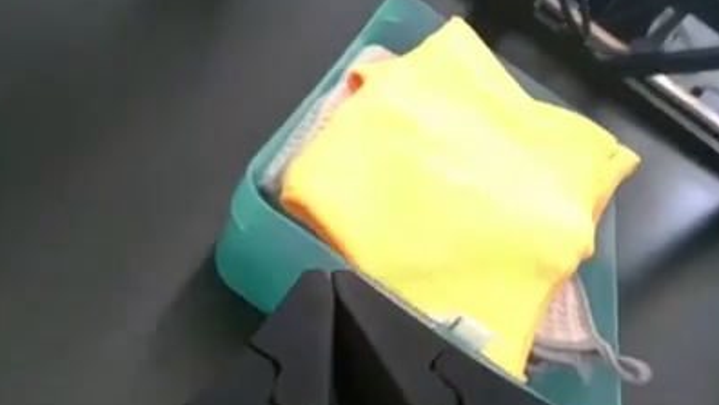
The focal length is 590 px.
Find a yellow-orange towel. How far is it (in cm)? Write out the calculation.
Position in the image: (451, 182)
Opposite edges: (349, 100), (576, 266)
Apparent span = √((576 − 349)² + (266 − 100)²) = 281 px
Physical span ≈ 13.7 cm
Depth = focal length × physical span ÷ apparent span = 590 × 13.7 ÷ 281 = 28.8 cm
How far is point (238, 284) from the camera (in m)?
0.279
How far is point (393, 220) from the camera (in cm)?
26.8
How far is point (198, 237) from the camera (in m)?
0.297
